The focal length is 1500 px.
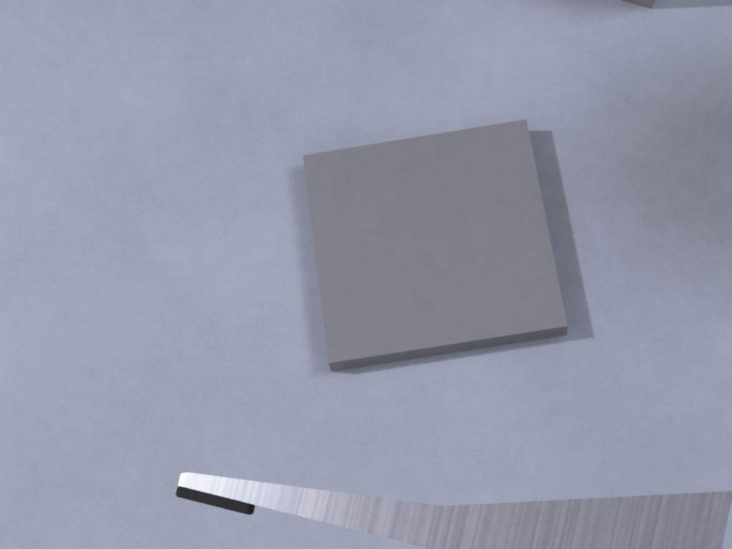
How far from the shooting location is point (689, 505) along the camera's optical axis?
0.289 metres

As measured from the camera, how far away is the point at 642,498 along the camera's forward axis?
292mm

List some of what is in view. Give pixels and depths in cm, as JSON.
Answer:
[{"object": "tile", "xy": [432, 246], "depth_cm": 47.7}]

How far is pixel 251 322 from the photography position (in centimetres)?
48.0

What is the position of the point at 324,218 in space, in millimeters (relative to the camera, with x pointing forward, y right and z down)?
(485, -13, -18)

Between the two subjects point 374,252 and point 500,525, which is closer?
point 500,525

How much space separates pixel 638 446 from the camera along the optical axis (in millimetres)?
450

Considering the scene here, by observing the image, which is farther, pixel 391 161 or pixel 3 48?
pixel 3 48

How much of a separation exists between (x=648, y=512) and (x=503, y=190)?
0.205 m

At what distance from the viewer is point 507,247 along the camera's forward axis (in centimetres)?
47.4

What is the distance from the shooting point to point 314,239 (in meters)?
0.482

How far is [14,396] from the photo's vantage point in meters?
0.478

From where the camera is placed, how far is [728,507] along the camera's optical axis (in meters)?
0.287

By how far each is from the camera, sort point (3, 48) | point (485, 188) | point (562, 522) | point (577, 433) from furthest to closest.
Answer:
point (3, 48) → point (485, 188) → point (577, 433) → point (562, 522)

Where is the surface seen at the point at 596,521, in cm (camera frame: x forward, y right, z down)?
(29.3, 4.5, 4.8)

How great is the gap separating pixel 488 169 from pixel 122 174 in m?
0.124

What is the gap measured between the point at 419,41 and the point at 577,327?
119mm
